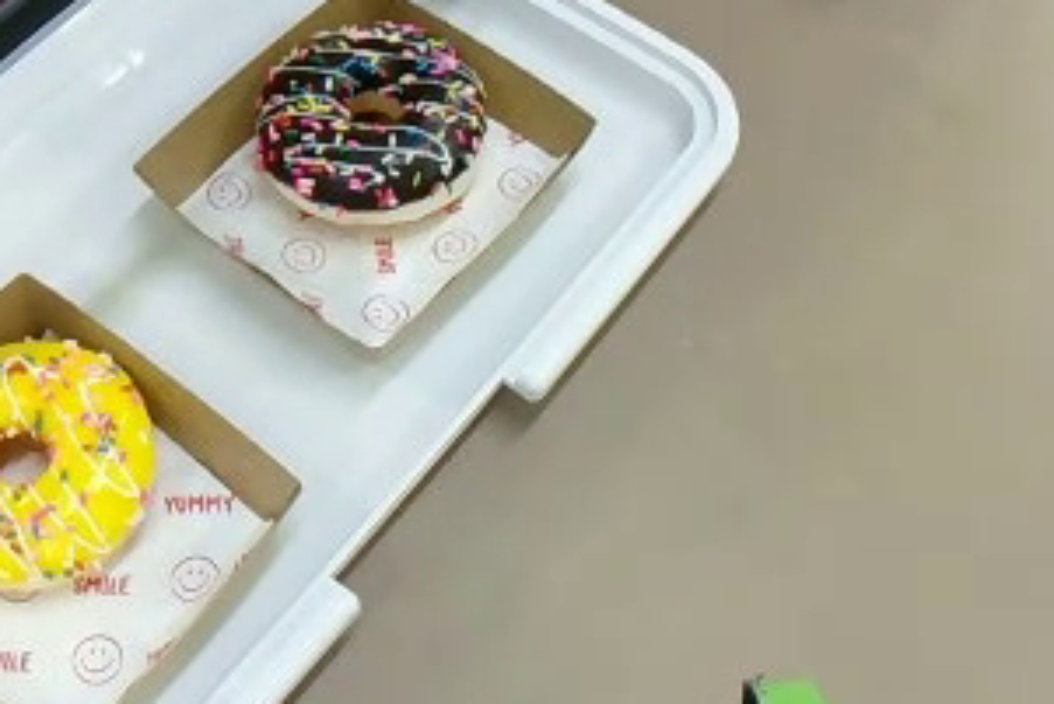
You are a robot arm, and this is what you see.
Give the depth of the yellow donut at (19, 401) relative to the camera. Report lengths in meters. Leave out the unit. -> 0.444
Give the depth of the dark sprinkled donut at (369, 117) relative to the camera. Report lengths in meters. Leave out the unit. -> 0.496
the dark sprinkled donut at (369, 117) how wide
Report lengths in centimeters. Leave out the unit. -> 9.1
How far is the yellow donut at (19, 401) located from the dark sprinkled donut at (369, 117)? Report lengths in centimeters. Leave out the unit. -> 17.6
